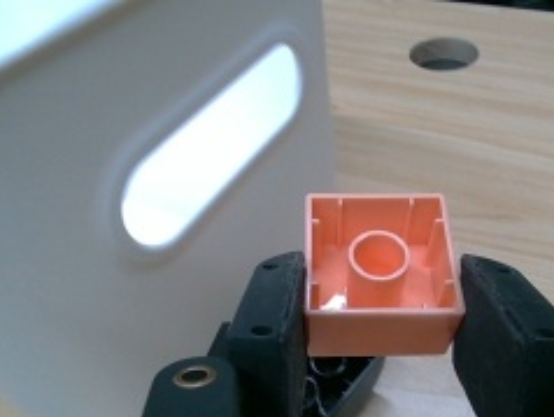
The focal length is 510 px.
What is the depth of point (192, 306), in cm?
16.5
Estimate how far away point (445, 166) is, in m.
0.287
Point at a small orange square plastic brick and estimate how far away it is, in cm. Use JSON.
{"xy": [373, 297], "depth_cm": 10.8}
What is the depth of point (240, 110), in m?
0.174
